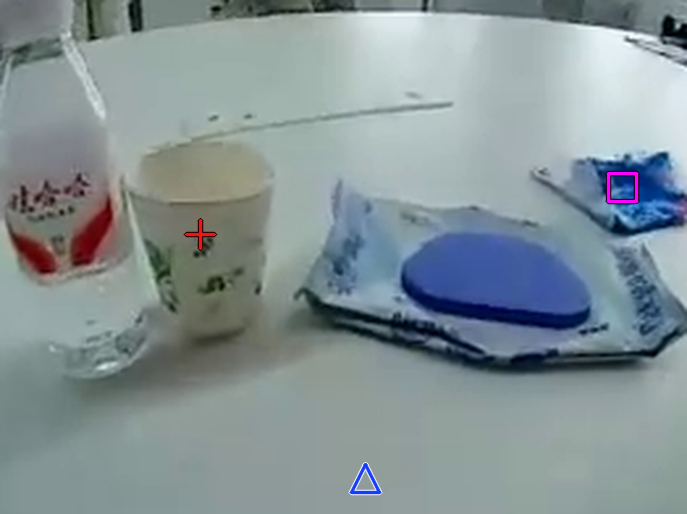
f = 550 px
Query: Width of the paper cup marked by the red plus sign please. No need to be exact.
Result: Around 55mm.
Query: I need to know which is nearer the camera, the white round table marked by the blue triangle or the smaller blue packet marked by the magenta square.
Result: The white round table.
